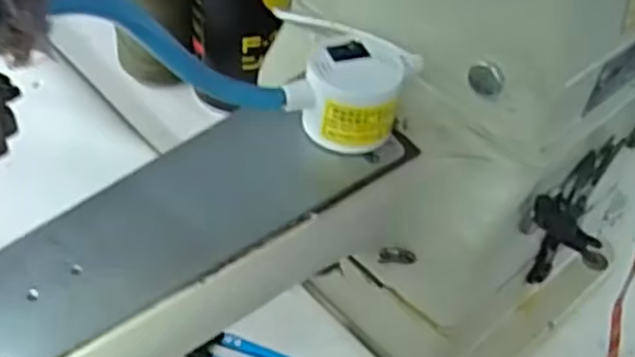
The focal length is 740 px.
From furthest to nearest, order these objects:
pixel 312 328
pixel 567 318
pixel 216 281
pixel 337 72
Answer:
1. pixel 567 318
2. pixel 312 328
3. pixel 337 72
4. pixel 216 281

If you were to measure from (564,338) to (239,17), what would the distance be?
27.4 centimetres

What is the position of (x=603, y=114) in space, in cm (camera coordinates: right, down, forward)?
(12.1, -2.7, 31.6)

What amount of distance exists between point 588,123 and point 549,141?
0.095 feet

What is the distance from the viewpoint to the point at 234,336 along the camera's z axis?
375 mm

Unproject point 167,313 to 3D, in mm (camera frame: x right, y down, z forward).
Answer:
(-48, 44, 239)

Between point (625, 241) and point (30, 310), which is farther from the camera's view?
point (625, 241)

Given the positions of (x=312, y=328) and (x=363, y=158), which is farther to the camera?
(x=312, y=328)

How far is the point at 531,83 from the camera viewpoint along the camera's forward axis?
27.9 centimetres

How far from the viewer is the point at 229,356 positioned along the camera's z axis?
0.367m

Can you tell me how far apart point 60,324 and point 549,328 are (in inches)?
11.25

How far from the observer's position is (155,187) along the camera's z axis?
262mm

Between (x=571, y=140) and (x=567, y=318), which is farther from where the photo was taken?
(x=567, y=318)

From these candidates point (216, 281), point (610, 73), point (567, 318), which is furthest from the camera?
point (567, 318)

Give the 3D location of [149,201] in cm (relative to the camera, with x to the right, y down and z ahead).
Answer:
(-5.8, 0.8, 25.8)

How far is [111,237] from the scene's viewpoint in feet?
0.810

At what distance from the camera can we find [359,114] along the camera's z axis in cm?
27.2

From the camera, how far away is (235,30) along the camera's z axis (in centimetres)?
47.9

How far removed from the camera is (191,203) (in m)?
0.260

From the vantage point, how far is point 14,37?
0.477ft

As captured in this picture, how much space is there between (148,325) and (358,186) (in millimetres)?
91

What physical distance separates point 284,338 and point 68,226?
0.529ft

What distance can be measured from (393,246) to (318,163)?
2.72 inches
